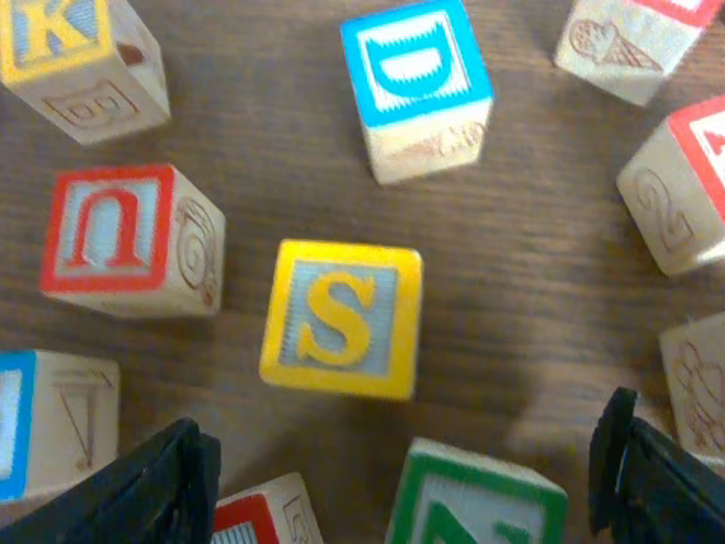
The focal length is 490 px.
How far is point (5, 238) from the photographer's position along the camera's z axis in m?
0.150

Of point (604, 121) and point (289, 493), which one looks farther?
point (604, 121)

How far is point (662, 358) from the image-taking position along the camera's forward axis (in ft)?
0.391

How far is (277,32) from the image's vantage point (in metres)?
0.160

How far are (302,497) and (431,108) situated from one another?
9.6cm

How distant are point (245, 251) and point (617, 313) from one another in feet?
0.333

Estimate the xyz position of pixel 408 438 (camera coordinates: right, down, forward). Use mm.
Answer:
(12, 42, 122)

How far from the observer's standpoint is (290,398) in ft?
0.420

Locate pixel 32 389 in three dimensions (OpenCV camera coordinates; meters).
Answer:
(-0.070, 0.025, 0.105)

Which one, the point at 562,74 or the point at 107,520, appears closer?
the point at 107,520

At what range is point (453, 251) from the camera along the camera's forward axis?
13.3 cm

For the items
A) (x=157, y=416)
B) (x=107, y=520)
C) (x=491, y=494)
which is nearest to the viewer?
(x=107, y=520)

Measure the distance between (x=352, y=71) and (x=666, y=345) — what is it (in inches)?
3.96

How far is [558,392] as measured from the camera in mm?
121

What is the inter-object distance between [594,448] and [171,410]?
0.336ft

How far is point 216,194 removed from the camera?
0.479 feet

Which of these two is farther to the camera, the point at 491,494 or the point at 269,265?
the point at 269,265

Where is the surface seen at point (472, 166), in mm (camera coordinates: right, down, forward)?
(31, -30, 139)

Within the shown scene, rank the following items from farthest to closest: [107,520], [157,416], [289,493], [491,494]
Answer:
[157,416] > [289,493] > [491,494] > [107,520]

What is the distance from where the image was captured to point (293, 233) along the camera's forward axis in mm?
140

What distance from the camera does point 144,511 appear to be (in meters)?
0.070

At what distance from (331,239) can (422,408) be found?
5.2 centimetres

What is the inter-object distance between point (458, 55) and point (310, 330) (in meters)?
0.072
